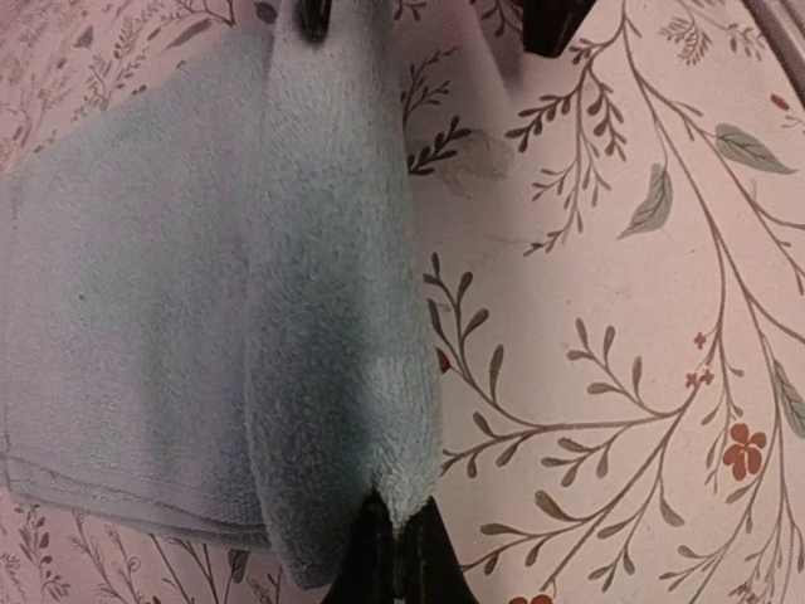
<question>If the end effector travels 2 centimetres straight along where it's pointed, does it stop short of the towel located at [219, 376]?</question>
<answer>Yep</answer>
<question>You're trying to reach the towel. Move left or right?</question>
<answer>Left</answer>
